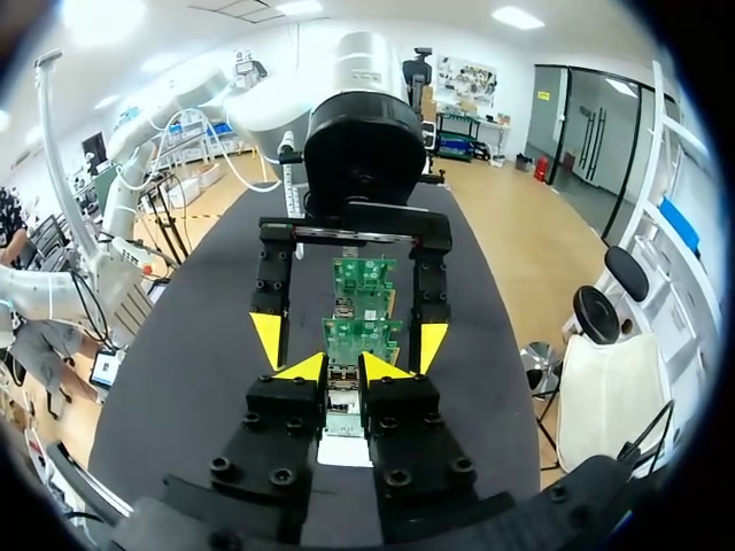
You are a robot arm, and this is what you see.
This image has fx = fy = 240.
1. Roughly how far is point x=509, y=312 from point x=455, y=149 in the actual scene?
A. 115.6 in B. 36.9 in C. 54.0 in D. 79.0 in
A
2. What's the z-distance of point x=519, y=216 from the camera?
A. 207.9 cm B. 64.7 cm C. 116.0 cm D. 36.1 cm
A
